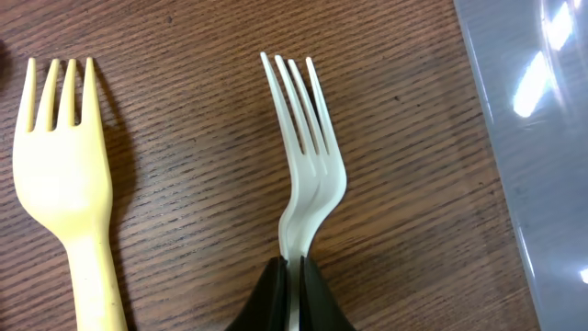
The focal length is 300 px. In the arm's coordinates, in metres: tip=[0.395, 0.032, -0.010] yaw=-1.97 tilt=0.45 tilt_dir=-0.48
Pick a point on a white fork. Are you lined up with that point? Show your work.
White fork: pixel (315, 161)
Going straight down, the gripper lands at: (291, 267)
Offset right in the image: about 0.008 m
Offset up in the image: about 0.035 m
Image right, in the arm's axes = (cos(yaw), sin(yaw)) = (cos(-1.97), sin(-1.97)) = (-0.389, -0.921)
Image up, in the arm's axes = (-sin(yaw), cos(yaw)) = (0.921, -0.389)
Move = offset right * image right + offset up * image up = 0.008 * (-0.389, -0.921) + 0.035 * (0.921, -0.389) = (0.029, -0.021) m
Goal = tip + move = (0.395, 0.032) + (0.029, -0.021) = (0.424, 0.011) m
Length of the move = sqrt(0.029^2 + (-0.021)^2) = 0.036 m
Lined up (within 0.02 m)? 0.036 >= 0.02, so no
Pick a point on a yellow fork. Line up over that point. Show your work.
Yellow fork: pixel (60, 161)
Going straight down, the gripper lands at: (291, 267)
Offset right in the image: about -0.067 m
Offset up in the image: about 0.035 m
Image right, in the arm's axes = (cos(yaw), sin(yaw)) = (cos(-1.97), sin(-1.97)) = (-0.389, -0.921)
Image up, in the arm's axes = (-sin(yaw), cos(yaw)) = (0.921, -0.389)
Move = offset right * image right + offset up * image up = -0.067 * (-0.389, -0.921) + 0.035 * (0.921, -0.389) = (0.058, 0.048) m
Goal = tip + move = (0.395, 0.032) + (0.058, 0.048) = (0.453, 0.080) m
Length of the move = sqrt(0.058^2 + 0.048^2) = 0.075 m
Lined up before moving (within 0.02 m)? 0.075 >= 0.02, so no
